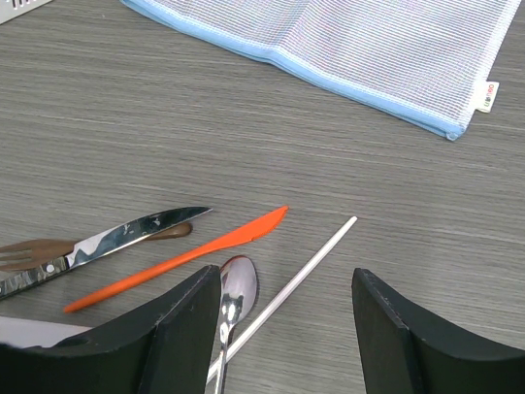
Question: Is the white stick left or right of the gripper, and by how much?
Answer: right by 0.005 m

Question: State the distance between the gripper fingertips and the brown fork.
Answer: 0.265 m

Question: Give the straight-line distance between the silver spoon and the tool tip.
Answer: 0.143 m

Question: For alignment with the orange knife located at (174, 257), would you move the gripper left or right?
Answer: left

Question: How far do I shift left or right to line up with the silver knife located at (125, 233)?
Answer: left by 0.125 m

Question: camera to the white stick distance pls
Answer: 0.282 m

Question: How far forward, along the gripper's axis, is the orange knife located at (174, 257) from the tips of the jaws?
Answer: 0.090 m

